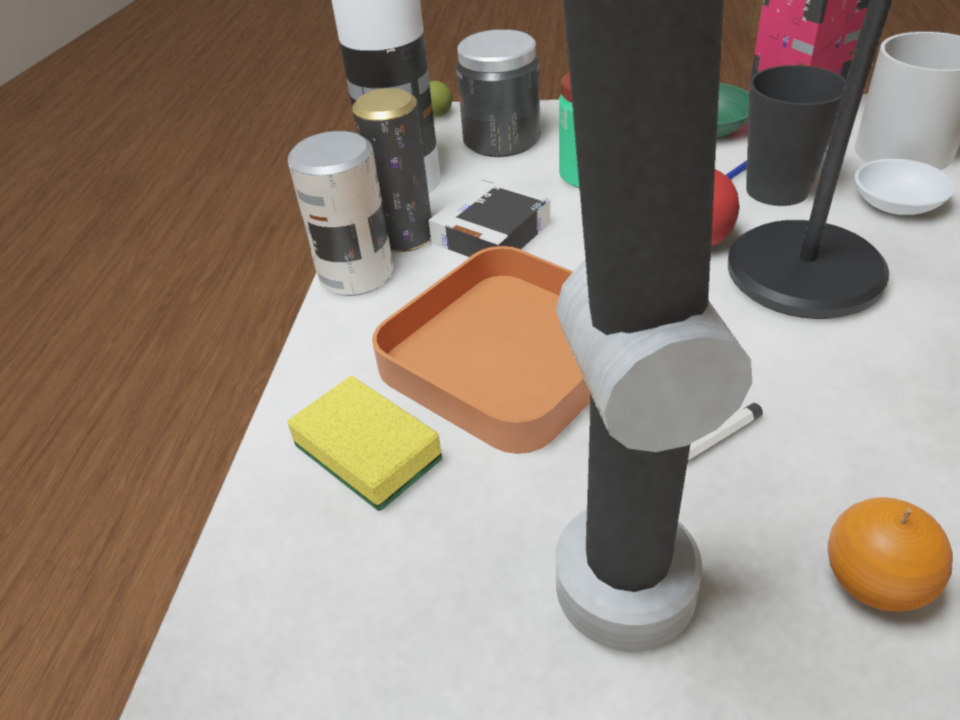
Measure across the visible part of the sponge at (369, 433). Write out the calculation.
True span ≈ 6.3 cm
Edge pixels: (335, 476), (393, 403)
Span in the image = √((393 - 335)² + (476 - 403)²) = 93 px
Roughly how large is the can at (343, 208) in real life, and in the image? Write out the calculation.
True span ≈ 13.2 cm
Edge pixels: (325, 133), (365, 293)
Span in the image = √((365 - 325)² + (293 - 133)²) = 165 px
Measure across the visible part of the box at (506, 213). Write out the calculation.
True span ≈ 10.9 cm
Edge pixels: (429, 224), (549, 207)
Span in the image = √((549 - 429)² + (224 - 207)²) = 121 px
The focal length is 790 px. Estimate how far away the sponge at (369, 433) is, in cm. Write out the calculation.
Distance from the camera = focal length · true span / span in the image = 790 · 6.3 / 93 = 53.5 cm
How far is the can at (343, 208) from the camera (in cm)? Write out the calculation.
Distance from the camera = focal length · true span / span in the image = 790 · 13.2 / 165 = 63.2 cm
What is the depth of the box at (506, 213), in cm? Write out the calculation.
Distance from the camera = focal length · true span / span in the image = 790 · 10.9 / 121 = 71.2 cm
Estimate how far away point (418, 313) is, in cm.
62.5
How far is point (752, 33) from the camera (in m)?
2.734
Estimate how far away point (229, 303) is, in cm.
182.9
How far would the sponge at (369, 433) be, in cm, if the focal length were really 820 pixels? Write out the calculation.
Distance from the camera = focal length · true span / span in the image = 820 · 6.3 / 93 = 55.5 cm
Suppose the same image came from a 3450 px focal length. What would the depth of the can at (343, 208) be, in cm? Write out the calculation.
Distance from the camera = focal length · true span / span in the image = 3450 · 13.2 / 165 = 276.0 cm
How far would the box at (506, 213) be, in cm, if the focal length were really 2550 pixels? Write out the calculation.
Distance from the camera = focal length · true span / span in the image = 2550 · 10.9 / 121 = 229.7 cm
